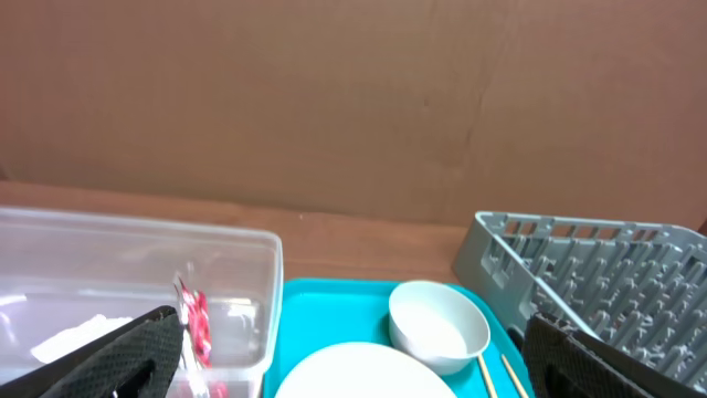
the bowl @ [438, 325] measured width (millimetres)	117
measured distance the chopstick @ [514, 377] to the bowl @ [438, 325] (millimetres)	102
